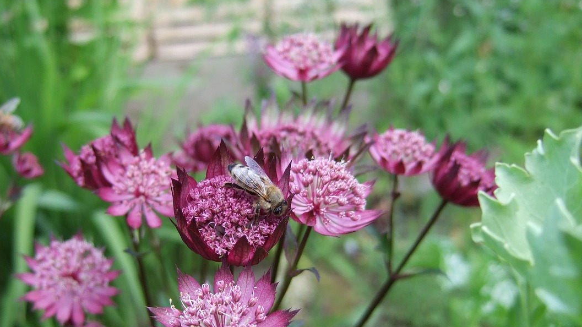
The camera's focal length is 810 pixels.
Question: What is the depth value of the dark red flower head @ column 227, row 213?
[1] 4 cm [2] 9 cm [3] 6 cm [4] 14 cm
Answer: 4

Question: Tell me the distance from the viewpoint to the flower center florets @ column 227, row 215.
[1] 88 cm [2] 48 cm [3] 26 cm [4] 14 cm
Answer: 4

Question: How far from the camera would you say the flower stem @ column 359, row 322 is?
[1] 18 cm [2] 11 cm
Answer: 1

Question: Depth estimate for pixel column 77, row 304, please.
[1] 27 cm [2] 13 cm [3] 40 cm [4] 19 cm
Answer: 4

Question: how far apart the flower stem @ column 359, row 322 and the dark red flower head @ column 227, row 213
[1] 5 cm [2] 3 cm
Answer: 1

